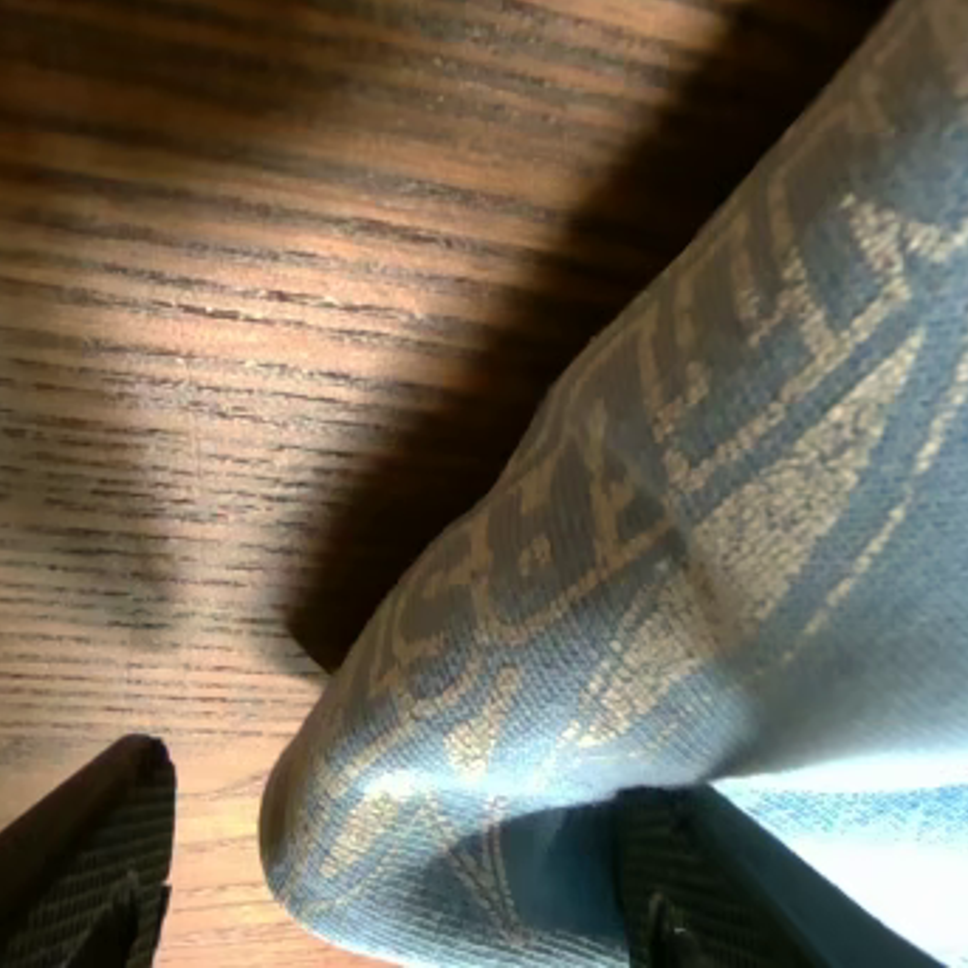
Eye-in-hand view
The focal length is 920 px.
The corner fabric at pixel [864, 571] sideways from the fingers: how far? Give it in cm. Right 4.0 cm
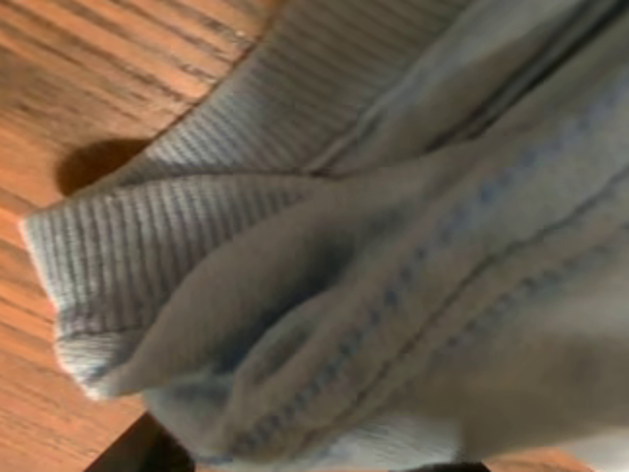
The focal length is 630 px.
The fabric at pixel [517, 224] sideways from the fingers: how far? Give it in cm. Right 2.4 cm
